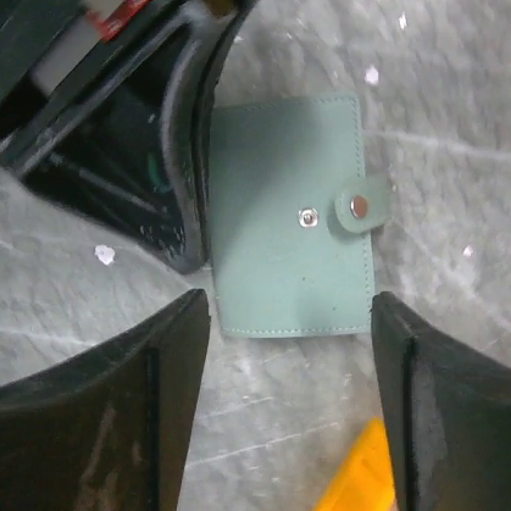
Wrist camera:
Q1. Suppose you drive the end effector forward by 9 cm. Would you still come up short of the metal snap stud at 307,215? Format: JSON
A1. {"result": false}

